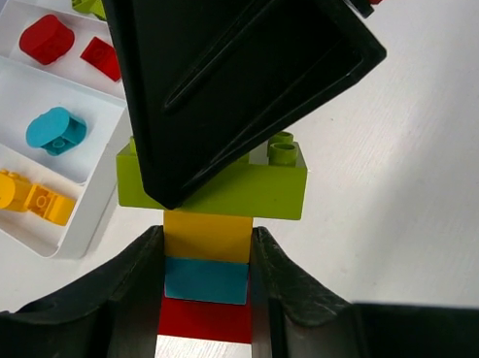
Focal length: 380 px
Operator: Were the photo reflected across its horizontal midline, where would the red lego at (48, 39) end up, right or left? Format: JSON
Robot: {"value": "left"}
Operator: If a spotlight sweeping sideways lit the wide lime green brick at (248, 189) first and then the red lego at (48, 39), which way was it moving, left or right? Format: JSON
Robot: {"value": "left"}
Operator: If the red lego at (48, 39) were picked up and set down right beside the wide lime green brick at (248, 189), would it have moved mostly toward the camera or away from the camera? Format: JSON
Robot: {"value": "toward the camera"}
